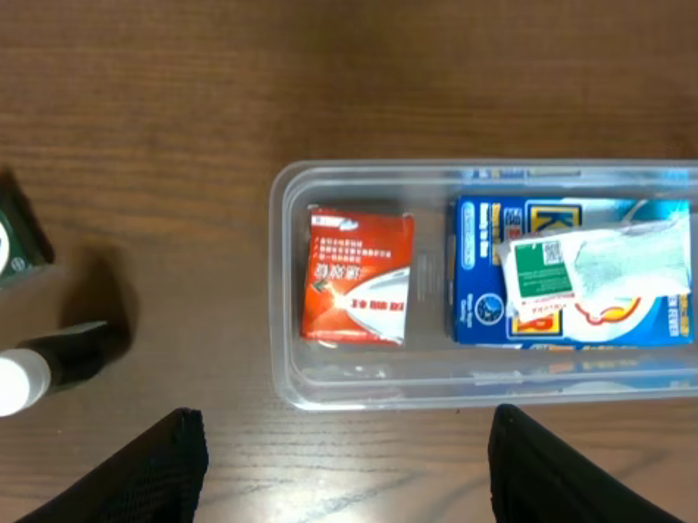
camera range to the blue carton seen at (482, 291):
32.9 cm
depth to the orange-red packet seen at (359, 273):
31.1 cm
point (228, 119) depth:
34.1 cm
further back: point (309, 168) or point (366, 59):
point (366, 59)
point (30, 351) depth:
23.9 cm
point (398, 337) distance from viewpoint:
31.9 cm
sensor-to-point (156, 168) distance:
33.6 cm
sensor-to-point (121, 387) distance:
33.4 cm
